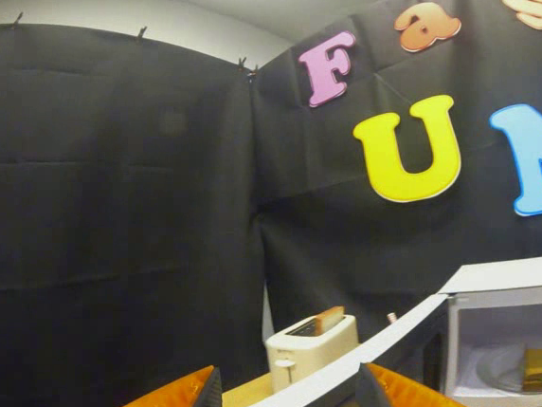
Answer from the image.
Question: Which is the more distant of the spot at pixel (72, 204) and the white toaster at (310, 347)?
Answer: spot at pixel (72, 204)

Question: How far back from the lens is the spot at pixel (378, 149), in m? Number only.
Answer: 0.808

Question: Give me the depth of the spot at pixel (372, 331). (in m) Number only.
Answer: 0.771

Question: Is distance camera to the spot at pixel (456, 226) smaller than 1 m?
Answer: yep

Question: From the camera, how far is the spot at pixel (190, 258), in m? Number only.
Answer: 0.935

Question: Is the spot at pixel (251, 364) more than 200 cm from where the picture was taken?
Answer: nope

